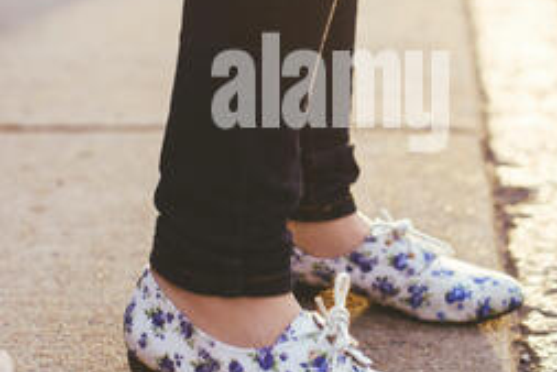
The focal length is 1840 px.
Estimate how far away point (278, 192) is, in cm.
127.0
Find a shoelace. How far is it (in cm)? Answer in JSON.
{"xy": [337, 324], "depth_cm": 129.9}
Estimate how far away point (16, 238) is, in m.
1.669
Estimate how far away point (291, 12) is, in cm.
125.9
